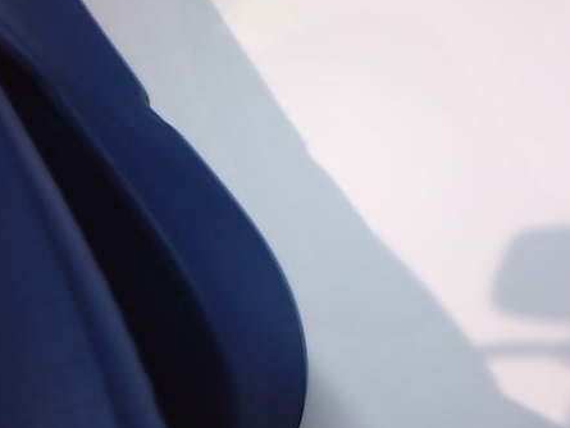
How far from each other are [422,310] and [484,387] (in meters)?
0.030

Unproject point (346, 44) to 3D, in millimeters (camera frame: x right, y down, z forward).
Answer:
(25, -70, 245)

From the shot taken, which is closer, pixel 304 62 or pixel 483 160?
pixel 483 160

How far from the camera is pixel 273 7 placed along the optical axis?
278 mm

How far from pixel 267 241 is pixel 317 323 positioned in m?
0.042

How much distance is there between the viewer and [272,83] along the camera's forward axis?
10.35 inches

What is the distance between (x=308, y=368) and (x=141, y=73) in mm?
198

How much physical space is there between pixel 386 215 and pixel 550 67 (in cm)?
6.9

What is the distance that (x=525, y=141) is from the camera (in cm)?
19.1

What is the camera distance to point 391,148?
218mm

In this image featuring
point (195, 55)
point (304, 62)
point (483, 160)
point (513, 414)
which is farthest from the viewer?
point (195, 55)

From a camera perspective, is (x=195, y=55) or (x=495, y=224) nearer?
(x=495, y=224)

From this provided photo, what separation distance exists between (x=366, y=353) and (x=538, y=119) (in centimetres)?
9.3

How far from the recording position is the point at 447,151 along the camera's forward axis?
8.07 inches

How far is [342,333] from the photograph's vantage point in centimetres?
20.6

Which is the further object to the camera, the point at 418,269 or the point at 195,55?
the point at 195,55

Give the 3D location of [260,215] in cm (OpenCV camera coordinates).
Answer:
(-1.0, 0.1, 24.2)

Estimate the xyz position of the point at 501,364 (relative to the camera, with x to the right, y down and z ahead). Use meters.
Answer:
(0.063, 0.044, 0.175)

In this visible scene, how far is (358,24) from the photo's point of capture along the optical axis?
9.64 inches

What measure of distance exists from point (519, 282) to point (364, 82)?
98 millimetres

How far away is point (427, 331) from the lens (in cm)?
19.0

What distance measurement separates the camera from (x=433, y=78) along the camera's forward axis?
0.710 feet

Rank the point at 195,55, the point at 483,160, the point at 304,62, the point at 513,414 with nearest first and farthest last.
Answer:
the point at 513,414, the point at 483,160, the point at 304,62, the point at 195,55
